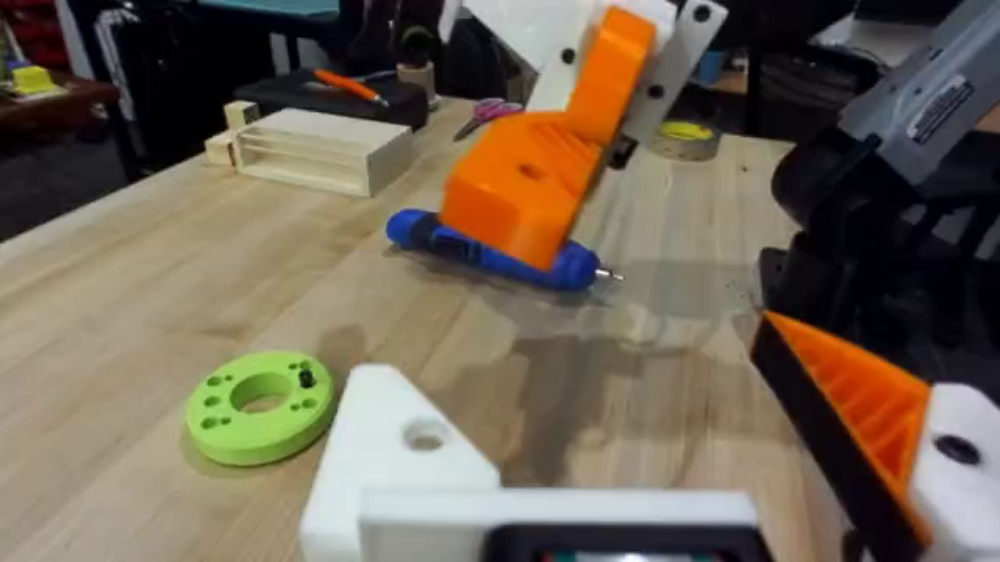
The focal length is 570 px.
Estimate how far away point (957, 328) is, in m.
0.46
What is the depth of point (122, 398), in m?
0.38
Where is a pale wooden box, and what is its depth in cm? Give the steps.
Pixel: (335, 153)
Endpoints: (234, 138), (409, 165)
Apparent size = √((409 − 234)² + (165 − 138)²) = 177 px
Physical size ≈ 21.0 cm
Distance = focal length × physical size / apparent size = 570 × 21.0 / 177 = 67.6 cm
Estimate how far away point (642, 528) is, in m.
0.10
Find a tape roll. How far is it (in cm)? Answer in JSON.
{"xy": [685, 141], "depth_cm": 78.8}
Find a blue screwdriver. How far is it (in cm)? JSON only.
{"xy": [414, 228], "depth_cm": 53.6}
